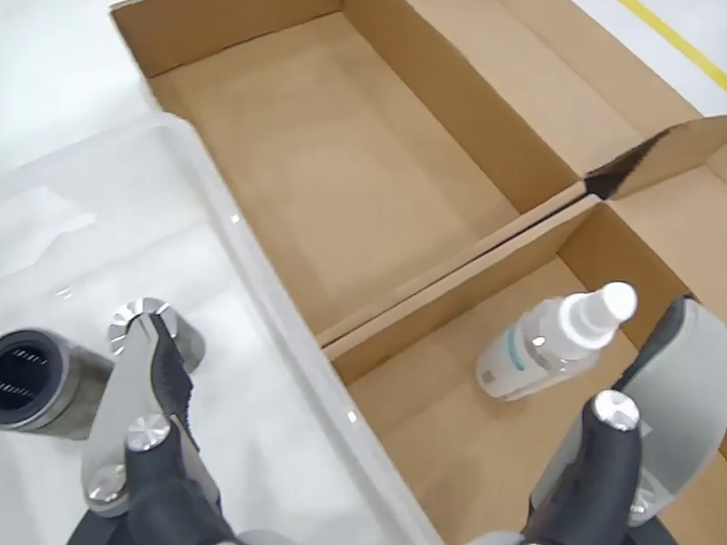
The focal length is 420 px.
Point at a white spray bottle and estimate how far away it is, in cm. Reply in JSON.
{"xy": [548, 352], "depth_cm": 19.6}
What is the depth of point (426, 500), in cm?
25.2
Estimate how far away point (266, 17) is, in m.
0.39
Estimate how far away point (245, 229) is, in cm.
21.2
